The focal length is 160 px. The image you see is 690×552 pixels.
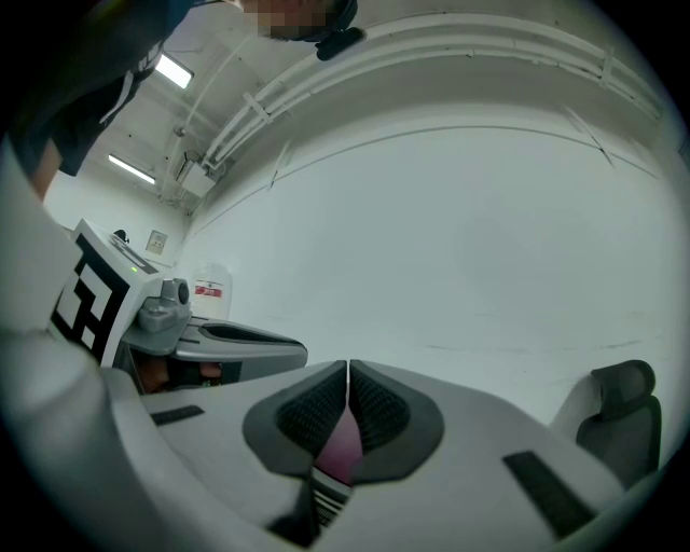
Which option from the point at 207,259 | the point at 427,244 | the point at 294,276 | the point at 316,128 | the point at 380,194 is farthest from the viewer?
the point at 207,259

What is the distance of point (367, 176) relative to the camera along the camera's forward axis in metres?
0.774

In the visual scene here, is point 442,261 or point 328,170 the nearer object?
point 442,261

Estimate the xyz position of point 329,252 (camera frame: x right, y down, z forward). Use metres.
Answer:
(-0.079, -0.118, 0.734)

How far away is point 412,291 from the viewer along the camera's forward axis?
524mm

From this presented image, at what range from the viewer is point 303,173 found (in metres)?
1.081

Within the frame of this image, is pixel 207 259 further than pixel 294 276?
Yes

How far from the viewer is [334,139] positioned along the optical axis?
3.673 feet

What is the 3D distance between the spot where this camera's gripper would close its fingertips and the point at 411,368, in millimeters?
465

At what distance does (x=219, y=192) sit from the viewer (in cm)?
240.4

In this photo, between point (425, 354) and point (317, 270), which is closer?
point (425, 354)

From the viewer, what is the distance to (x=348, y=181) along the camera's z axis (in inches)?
32.43

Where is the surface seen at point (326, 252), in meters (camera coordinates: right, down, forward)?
(-0.094, -0.119, 0.742)

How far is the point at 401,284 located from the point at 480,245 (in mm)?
309

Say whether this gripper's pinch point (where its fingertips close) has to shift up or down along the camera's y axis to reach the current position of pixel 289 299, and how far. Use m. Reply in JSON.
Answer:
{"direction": "down", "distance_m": 0.048}

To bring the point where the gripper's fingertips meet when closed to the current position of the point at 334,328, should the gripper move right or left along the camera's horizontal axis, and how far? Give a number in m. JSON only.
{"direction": "left", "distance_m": 0.039}

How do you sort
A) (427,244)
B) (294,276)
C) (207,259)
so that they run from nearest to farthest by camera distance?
(427,244)
(294,276)
(207,259)

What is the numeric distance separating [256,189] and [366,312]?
1.682m

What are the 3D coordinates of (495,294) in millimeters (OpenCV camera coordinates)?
(459, 50, 396)

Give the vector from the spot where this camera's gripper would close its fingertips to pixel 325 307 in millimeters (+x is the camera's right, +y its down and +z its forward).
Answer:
(-82, 68, 554)

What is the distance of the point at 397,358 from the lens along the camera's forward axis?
0.482 meters

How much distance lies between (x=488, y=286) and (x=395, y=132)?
1.022m

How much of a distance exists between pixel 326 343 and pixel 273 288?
17.60 inches

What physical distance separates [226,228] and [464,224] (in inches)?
81.39

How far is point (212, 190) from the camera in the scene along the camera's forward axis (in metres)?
2.564

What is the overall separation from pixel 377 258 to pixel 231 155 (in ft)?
11.288

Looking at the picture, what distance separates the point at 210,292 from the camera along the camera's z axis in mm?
950
